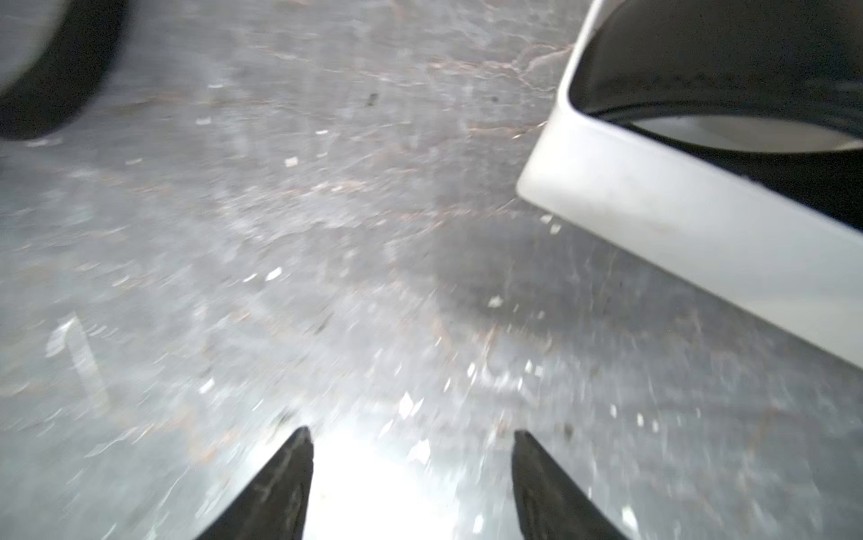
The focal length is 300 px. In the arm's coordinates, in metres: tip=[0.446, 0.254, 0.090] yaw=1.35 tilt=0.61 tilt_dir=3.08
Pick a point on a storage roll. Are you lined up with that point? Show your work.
Storage roll: pixel (701, 223)
Where the gripper would land, going straight down: (434, 385)
Error right in the image ≈ 0.104 m
Error up in the image ≈ 0.070 m
Image right, in the arm's axes = (cos(yaw), sin(yaw)) = (cos(1.35), sin(1.35)) = (0.219, 0.976)
Image up, in the arm's axes = (-sin(yaw), cos(yaw)) = (-0.976, 0.219)
Move = error right × image right + error up × image up = 0.104 × (0.219, 0.976) + 0.070 × (-0.976, 0.219) = (-0.046, 0.117) m
Target = tip + move = (0.446, 0.254) + (-0.046, 0.117) = (0.400, 0.371) m
Distance to move = √((-0.046)² + 0.117²) = 0.126 m
Lined up (within 0.02 m)? 0.126 ≥ 0.02, so no
